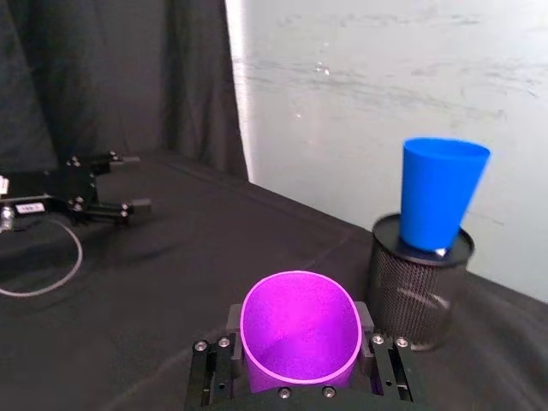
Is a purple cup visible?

yep

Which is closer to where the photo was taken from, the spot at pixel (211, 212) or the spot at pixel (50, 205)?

the spot at pixel (50, 205)

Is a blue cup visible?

yep

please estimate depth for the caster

I don't see the caster anywhere in the frame.

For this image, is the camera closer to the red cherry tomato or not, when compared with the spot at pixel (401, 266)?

This image doesn't seem to have a red cherry tomato in it.

